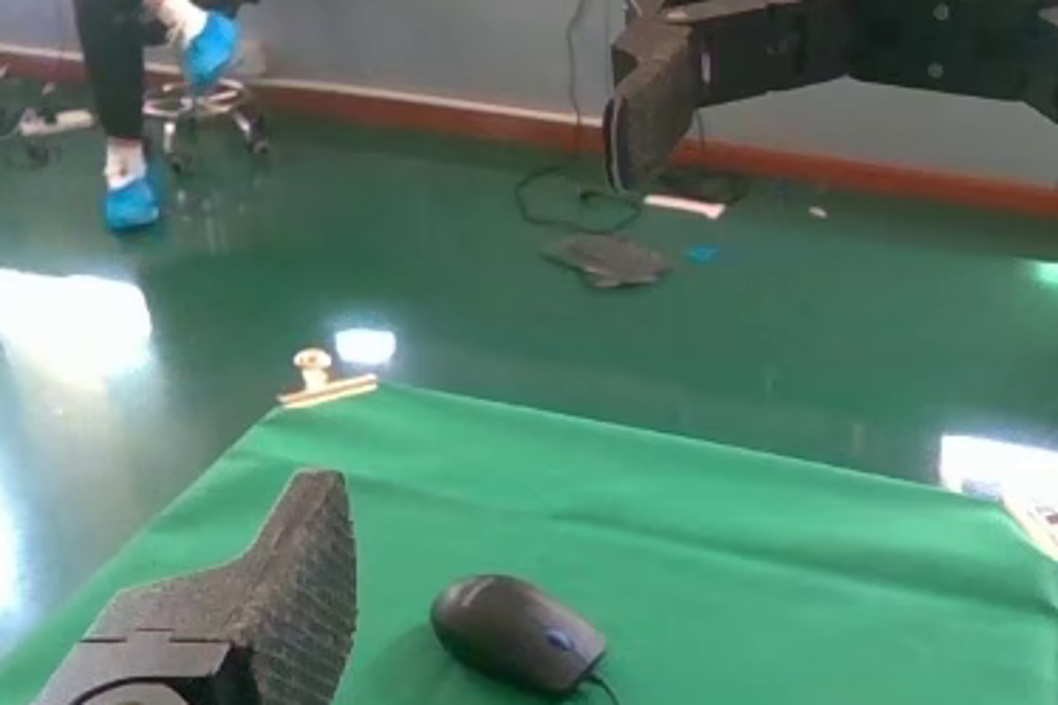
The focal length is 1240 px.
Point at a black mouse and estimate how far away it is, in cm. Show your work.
Location: (502, 624)
Opposite edges: (448, 590), (580, 678)
Size in pixels = √((580 − 448)² + (678 − 590)²) = 159 px
True size ≈ 9.6 cm
Distance from the camera = focal length × true size ÷ size in pixels = 1240 × 9.6 ÷ 159 = 74.9 cm
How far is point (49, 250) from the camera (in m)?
2.909
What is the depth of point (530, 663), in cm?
69.4
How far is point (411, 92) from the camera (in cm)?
355.1
